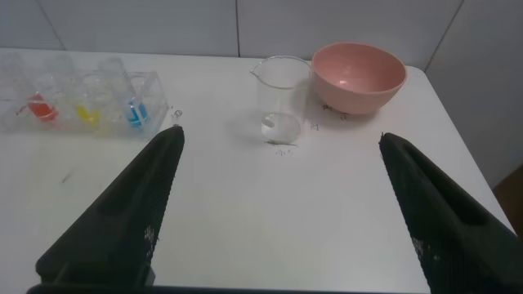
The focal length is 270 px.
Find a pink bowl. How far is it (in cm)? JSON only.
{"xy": [360, 73], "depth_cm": 48.2}
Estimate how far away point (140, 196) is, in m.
0.082
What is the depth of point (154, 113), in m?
0.432
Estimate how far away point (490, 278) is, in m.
0.062
